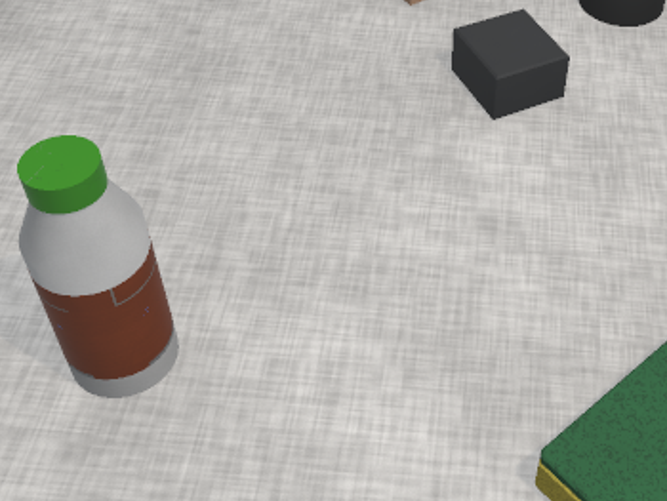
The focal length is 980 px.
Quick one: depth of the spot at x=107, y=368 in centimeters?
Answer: 44.9 cm
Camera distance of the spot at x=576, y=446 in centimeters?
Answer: 40.3 cm
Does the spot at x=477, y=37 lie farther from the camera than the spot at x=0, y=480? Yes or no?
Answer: yes
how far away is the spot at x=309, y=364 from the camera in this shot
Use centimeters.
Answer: 47.2 cm
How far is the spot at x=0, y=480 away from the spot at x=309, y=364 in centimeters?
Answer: 13.7 cm
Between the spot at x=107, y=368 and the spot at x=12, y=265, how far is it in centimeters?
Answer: 10.6 cm
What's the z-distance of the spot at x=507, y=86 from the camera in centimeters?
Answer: 56.0 cm
